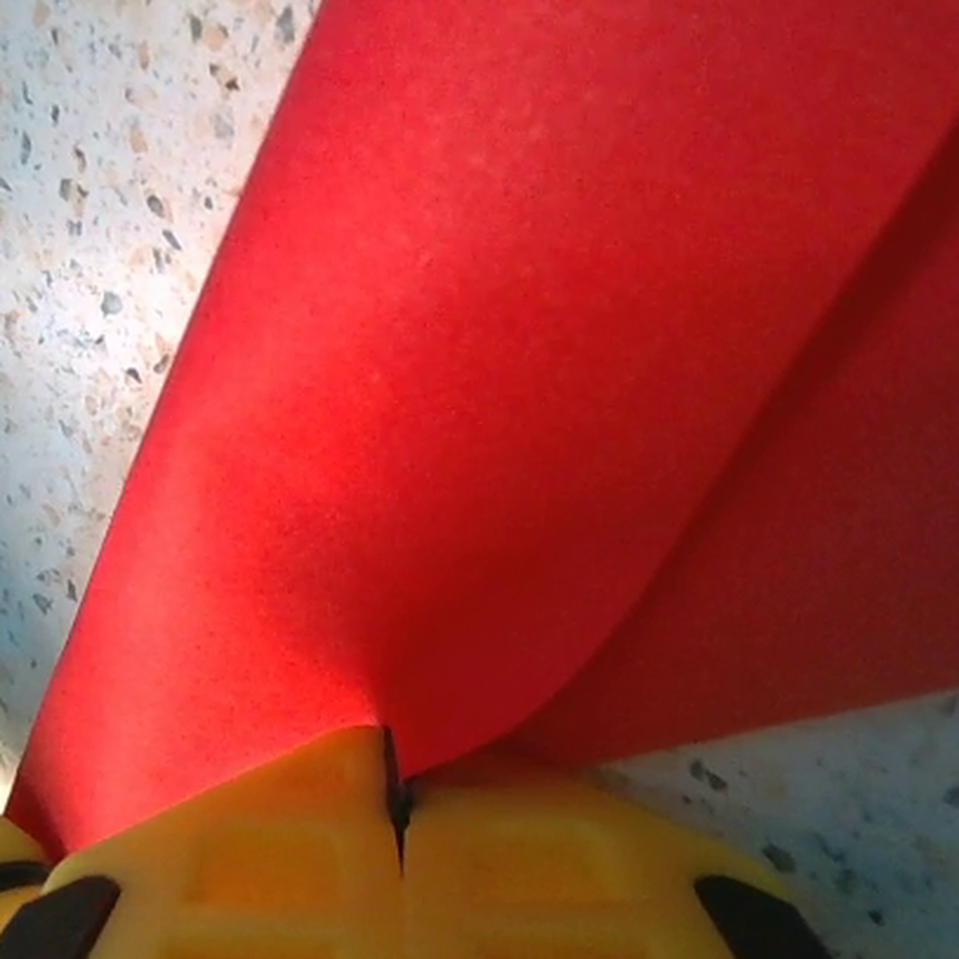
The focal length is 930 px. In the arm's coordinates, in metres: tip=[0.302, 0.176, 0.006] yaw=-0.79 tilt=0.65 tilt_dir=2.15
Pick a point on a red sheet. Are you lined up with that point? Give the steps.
Red sheet: at (611, 111)
Spot straight below the gripper: (414, 768)
Offset right in the image ~ 0.018 m
Offset up in the image ~ 0.064 m
Image right, in the arm's axes = (cos(yaw), sin(yaw)) = (cos(-0.79), sin(-0.79)) = (0.704, -0.710)
Image up, in the arm's axes = (-sin(yaw), cos(yaw)) = (0.710, 0.704)
Move = offset right * image right + offset up * image up = 0.018 * (0.704, -0.710) + 0.064 * (0.710, 0.704) = (0.058, 0.032) m
New position = tip + move = (0.302, 0.176) + (0.058, 0.032) = (0.360, 0.208) m
Distance to move = sqrt(0.058**2 + 0.032**2) = 0.066 m
Lined up (within 0.02 m)? 0.066 >= 0.02, so no
